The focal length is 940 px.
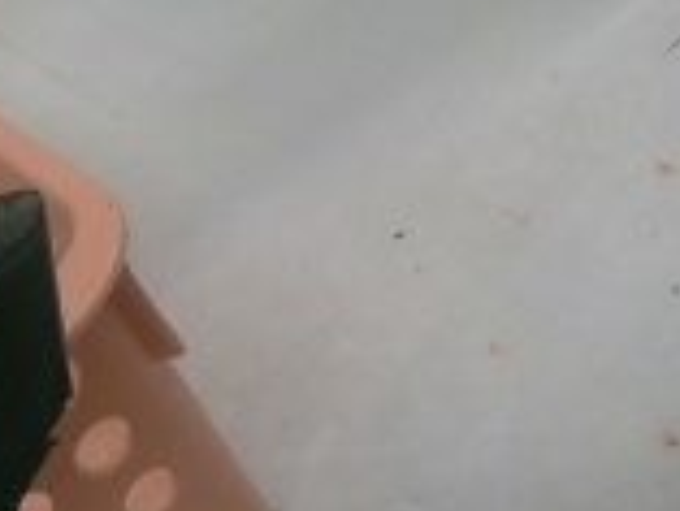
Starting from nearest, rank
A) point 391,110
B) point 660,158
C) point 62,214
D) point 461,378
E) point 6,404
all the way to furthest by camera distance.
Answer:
point 6,404, point 62,214, point 461,378, point 660,158, point 391,110

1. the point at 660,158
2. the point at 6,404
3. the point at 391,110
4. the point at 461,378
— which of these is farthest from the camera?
the point at 391,110

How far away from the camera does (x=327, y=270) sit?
0.747 ft

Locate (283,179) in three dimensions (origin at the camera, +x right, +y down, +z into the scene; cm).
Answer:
(-1.5, -2.0, 25.8)

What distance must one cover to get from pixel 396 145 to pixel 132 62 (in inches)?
4.71

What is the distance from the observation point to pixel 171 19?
340 millimetres

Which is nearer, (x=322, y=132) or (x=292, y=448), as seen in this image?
(x=292, y=448)

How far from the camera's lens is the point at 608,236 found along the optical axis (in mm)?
207

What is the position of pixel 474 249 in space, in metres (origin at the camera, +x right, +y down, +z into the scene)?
(0.031, -0.001, 0.218)

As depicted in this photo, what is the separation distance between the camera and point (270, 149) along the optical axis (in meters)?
0.268

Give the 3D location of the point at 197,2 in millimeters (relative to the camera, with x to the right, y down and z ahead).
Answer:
(-51, -90, 343)

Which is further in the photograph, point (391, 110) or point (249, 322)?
point (391, 110)

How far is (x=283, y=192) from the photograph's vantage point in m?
0.254

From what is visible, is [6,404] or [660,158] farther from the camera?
[660,158]

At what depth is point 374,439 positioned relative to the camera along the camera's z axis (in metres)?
0.190

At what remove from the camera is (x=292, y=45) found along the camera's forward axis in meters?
0.303

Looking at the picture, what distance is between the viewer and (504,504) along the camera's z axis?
0.562ft

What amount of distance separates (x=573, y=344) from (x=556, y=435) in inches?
0.86

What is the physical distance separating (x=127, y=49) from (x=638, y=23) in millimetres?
174

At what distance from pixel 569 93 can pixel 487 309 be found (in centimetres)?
7.2

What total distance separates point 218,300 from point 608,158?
100 millimetres

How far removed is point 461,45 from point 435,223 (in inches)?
2.79

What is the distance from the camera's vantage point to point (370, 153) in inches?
9.97
